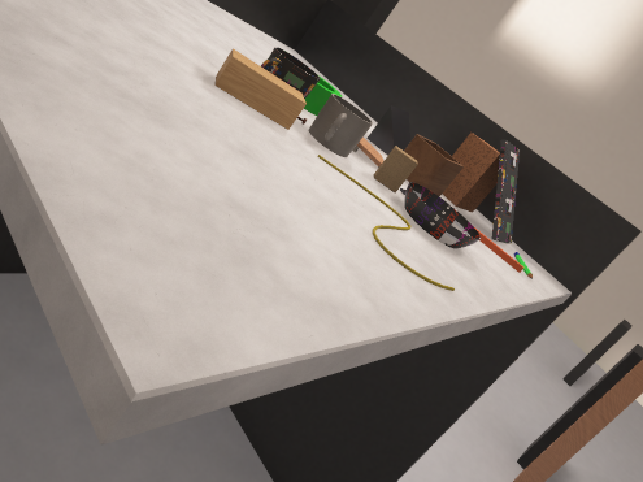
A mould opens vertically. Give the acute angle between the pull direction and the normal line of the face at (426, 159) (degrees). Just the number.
90

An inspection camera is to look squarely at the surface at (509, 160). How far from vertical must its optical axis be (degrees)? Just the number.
53

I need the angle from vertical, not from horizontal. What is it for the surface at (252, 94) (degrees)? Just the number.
0

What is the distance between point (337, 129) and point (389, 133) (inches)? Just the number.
12.4

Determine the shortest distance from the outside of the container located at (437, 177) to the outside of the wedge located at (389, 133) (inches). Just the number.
1.0

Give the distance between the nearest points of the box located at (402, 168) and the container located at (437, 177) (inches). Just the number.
5.0

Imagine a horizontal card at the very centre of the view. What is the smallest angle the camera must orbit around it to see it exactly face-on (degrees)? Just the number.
69

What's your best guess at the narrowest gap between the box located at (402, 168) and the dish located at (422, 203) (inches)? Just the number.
0.4

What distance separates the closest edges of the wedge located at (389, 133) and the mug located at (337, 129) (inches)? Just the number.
8.7

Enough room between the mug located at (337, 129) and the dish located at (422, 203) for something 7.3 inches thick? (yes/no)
No

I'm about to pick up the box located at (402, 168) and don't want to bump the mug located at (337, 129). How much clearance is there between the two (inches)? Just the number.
1.9

